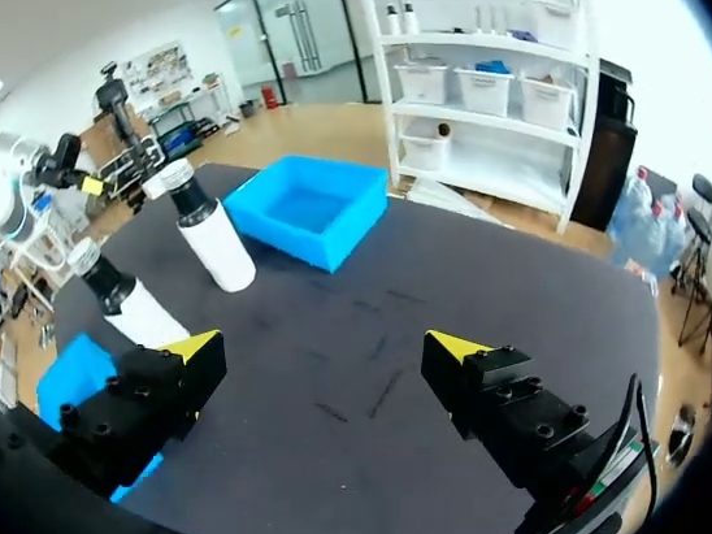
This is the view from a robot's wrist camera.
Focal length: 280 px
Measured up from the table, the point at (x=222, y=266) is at five centimetres.
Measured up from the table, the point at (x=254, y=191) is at five centimetres.
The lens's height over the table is twenty-eight centimetres.
